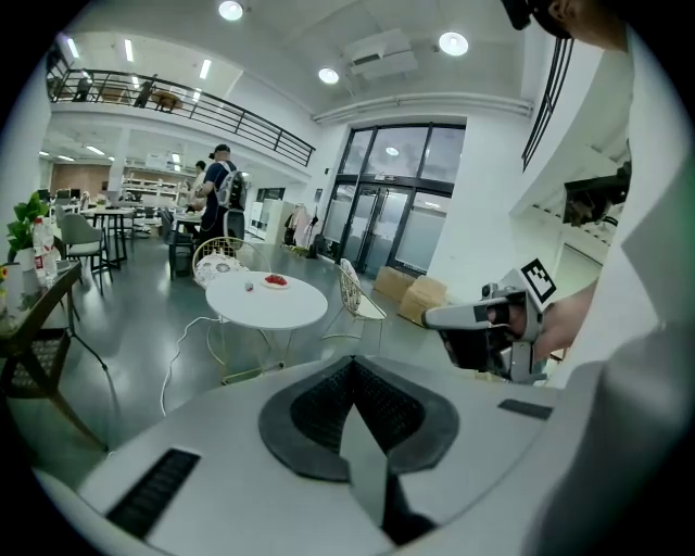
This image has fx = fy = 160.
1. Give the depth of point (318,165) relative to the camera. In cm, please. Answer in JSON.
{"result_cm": 478}
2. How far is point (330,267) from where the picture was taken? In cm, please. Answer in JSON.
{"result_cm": 442}
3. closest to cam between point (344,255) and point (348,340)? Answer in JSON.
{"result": "point (348,340)"}
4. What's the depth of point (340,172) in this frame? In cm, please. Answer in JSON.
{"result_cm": 475}
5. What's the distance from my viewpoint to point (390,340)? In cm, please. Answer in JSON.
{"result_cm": 185}
